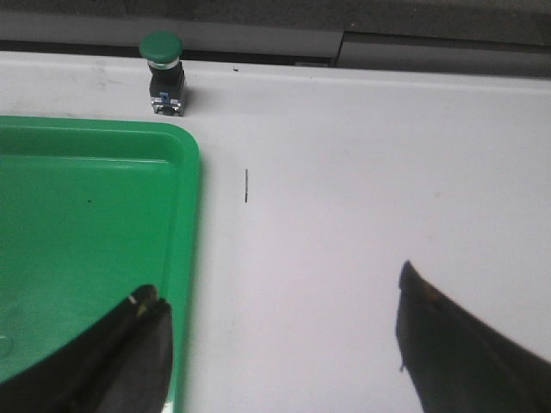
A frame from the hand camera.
### In the image, should the green tray at pixel (87,224) move up or down to reach the green button at pixel (162,72)?
up

### Need to move the gripper away from the green button at pixel (162,72) — which way sideways should it go?
right

### Which lateral direction decreases the gripper's distance from the green tray at pixel (87,224)?
left

